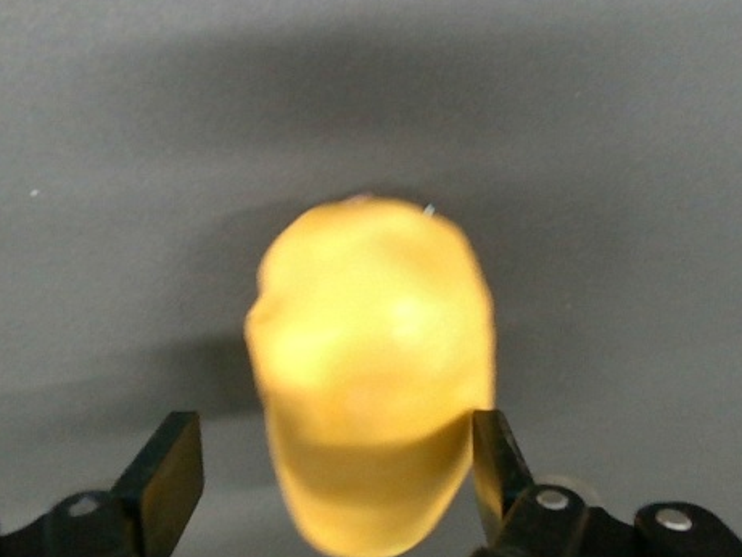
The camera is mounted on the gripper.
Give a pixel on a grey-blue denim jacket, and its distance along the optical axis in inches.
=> not in the image
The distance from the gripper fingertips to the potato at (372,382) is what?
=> 1.6 in
